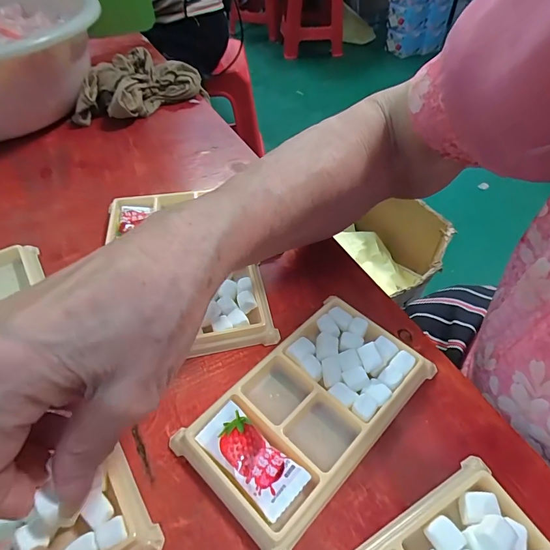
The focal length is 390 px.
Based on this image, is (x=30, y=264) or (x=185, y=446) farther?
(x=30, y=264)

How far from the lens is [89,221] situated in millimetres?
331

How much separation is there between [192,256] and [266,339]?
106 millimetres

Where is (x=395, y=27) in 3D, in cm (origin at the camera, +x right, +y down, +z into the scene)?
(73.4, -150.6, 238.2)

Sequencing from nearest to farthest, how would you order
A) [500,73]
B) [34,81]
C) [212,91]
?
1. [500,73]
2. [34,81]
3. [212,91]

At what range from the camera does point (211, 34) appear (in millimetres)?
1003

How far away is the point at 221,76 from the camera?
107.0cm

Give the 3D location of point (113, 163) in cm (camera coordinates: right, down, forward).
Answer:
(-15.9, -10.9, 38.5)

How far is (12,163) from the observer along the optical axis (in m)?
0.391

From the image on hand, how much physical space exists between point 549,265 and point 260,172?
0.550ft

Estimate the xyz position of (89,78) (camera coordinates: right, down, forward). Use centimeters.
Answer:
(-20.3, -21.5, 42.9)

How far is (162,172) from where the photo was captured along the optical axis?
0.380 meters

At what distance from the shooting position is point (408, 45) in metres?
2.426

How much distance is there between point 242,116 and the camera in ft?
4.093

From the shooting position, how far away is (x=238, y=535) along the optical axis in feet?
0.604

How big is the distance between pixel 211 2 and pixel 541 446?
1.102 meters

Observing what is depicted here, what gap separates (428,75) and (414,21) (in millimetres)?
2633

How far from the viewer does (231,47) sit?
40.66 inches

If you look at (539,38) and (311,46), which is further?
(311,46)

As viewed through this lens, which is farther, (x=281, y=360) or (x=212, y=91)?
(x=212, y=91)

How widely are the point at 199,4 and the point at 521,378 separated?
1044 mm

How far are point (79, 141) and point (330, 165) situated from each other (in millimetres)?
308

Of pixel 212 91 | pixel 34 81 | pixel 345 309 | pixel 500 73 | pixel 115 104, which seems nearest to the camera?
pixel 500 73
